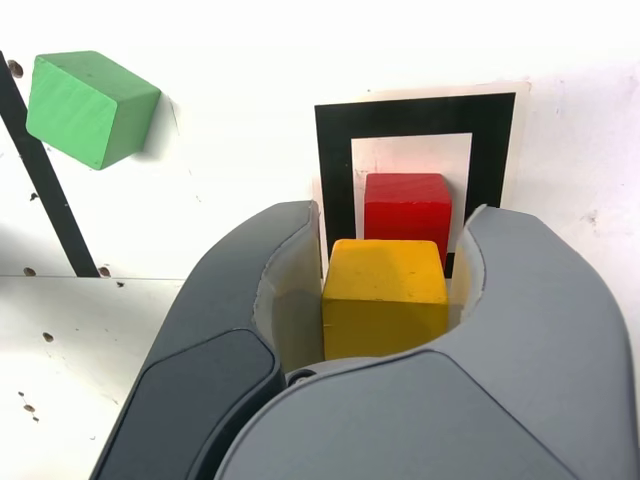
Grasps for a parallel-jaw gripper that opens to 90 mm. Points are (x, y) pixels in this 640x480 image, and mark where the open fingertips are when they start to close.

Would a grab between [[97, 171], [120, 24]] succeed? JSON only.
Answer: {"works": true}

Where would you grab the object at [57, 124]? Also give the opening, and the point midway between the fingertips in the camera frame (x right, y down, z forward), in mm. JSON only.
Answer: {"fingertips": [[110, 179], [134, 30]], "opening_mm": 85, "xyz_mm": [-105, -69, 208]}

